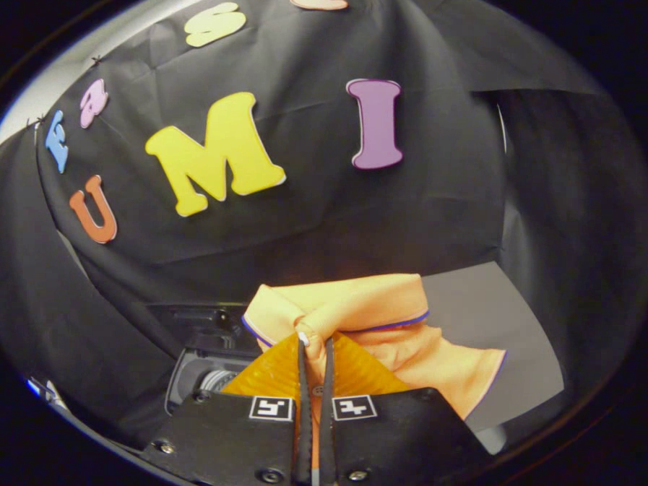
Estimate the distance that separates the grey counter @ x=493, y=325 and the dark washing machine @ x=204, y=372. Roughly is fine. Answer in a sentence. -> The actual distance between the grey counter @ x=493, y=325 and the dark washing machine @ x=204, y=372 is close to 0.84 m.
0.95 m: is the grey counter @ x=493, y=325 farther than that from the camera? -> no
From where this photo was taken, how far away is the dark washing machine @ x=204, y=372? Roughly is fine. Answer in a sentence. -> The dark washing machine @ x=204, y=372 is at a depth of 0.52 m.
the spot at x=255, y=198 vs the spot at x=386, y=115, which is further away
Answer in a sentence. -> Of the spot at x=255, y=198 and the spot at x=386, y=115, the camera is farther from the spot at x=255, y=198.
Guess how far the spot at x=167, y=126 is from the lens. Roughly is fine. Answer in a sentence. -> From where the picture was taken, the spot at x=167, y=126 is about 0.45 m away.
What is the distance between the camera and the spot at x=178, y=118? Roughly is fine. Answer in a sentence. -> The spot at x=178, y=118 is at a depth of 0.44 m.
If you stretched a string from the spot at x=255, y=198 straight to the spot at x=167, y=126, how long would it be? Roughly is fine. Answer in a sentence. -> The straight-line distance between the spot at x=255, y=198 and the spot at x=167, y=126 is 0.37 m.
